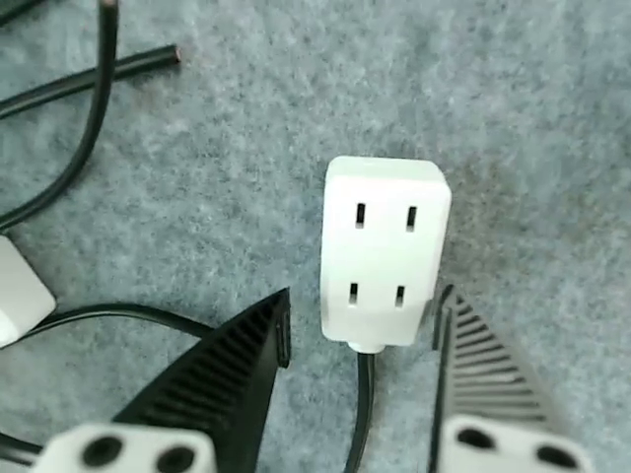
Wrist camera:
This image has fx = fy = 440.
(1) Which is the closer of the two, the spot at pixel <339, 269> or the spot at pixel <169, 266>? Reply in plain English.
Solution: The spot at pixel <339, 269>.
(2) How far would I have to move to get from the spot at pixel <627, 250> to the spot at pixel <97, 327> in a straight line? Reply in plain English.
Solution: Looks like 16.5 centimetres.
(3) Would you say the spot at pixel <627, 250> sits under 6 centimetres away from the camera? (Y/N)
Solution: N
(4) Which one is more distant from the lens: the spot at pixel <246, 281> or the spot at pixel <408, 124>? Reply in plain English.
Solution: That's the spot at pixel <246, 281>.
